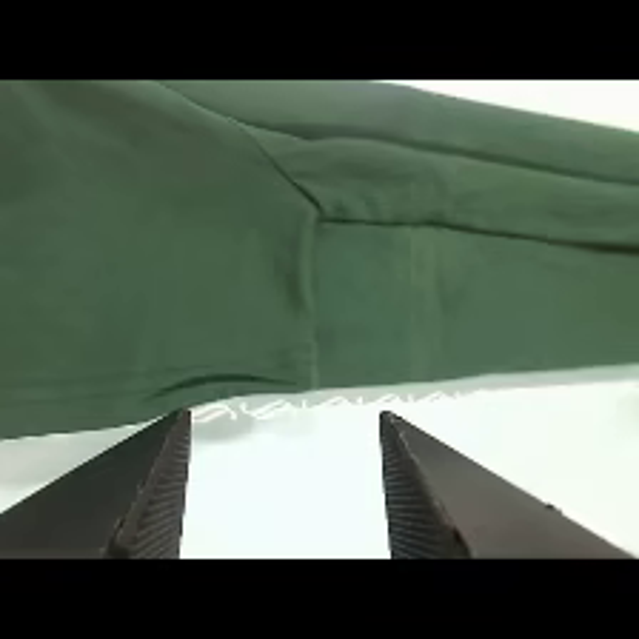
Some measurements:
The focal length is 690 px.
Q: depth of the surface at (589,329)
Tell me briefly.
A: Estimated at 434 mm.
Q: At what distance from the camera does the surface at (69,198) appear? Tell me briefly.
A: The depth is 293 mm.
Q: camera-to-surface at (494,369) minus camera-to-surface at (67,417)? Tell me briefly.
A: It's 114 mm deeper.
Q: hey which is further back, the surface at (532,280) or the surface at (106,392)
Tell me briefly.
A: That would be the surface at (532,280).
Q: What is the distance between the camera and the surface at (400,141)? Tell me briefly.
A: Around 370 mm.
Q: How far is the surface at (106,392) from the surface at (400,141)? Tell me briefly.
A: The distance is about 202 mm.
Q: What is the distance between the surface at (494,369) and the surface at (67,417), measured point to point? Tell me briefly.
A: Somewhere around 246 mm.
